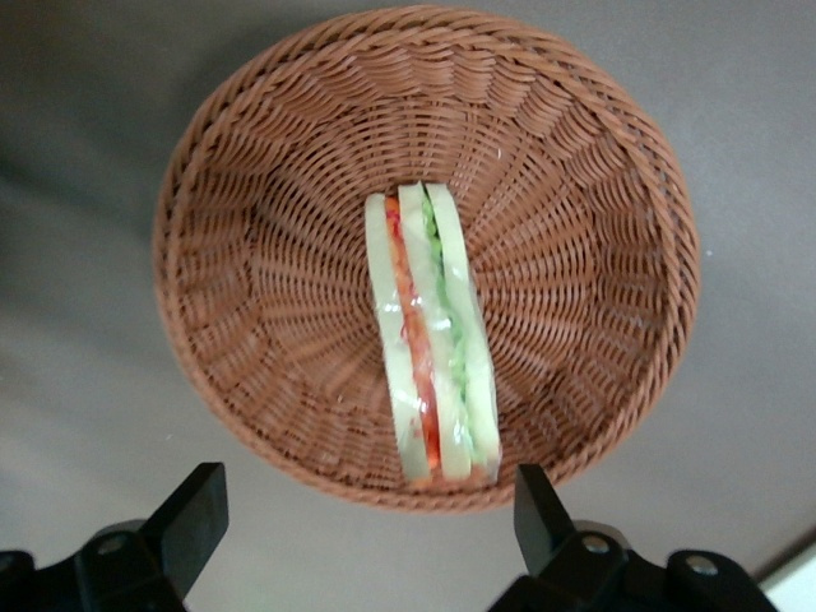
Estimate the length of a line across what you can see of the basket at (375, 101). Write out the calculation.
Real size ≈ 28.5 cm
Edges: (154, 259), (698, 259)
Size in pixels = 698 - 154 = 544 px
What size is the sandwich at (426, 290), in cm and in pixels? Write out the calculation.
Real size ≈ 15.4 cm
Edges: (409, 185), (457, 481)
Size in pixels = √((457 - 409)² + (481 - 185)²) = 300 px
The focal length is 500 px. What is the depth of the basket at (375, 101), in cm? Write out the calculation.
Depth = focal length · real size / size in pixels = 500 · 28.5 / 544 = 26.2 cm
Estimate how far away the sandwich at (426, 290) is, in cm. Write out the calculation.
Depth = focal length · real size / size in pixels = 500 · 15.4 / 300 = 25.7 cm
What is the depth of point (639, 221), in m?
0.250
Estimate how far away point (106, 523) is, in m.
0.442
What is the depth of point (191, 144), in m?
0.243
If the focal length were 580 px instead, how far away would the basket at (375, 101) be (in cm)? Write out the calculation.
Depth = focal length · real size / size in pixels = 580 · 28.5 / 544 = 30.4 cm
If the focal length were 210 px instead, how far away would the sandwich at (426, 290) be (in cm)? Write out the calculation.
Depth = focal length · real size / size in pixels = 210 · 15.4 / 300 = 10.8 cm
